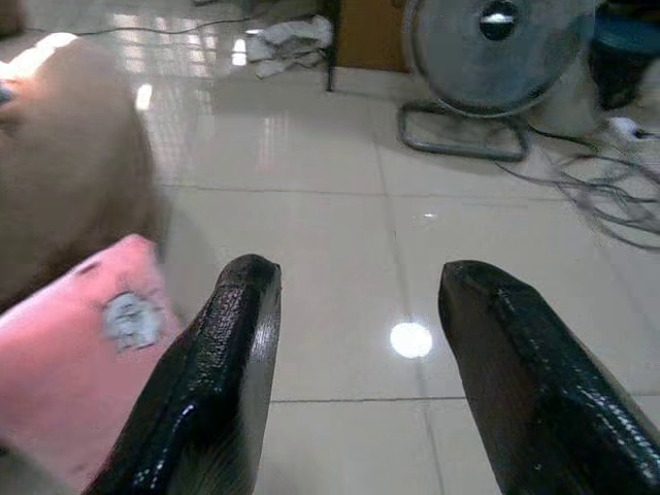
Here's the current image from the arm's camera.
Please determine whether the pink pillow @ x=71, y=350 is closer to the camera than pixel x=164, y=327.

yes

Please determine whether pixel x=637, y=294 is closer to the camera than pixel x=72, y=118.

no

Please determine whether pixel x=125, y=121 is closer to the camera than pixel x=94, y=361.

no

Please determine whether pixel x=54, y=326 is closer to the camera than pixel x=635, y=207.

yes

distance from pixel x=637, y=294 to the pink pillow @ x=71, y=350 in m? Reply in plain English.

Somewhere around 1.088 m.

What's the as-the-crow-flies distance from pixel x=54, y=326 to pixel x=164, y=327 in m? Reply in plain English.

They're about 0.131 m apart.

what's the real distance pixel x=635, y=207 to pixel x=94, y=361
Report lengths in m. Reply in plain English.

Close to 1.287 m.

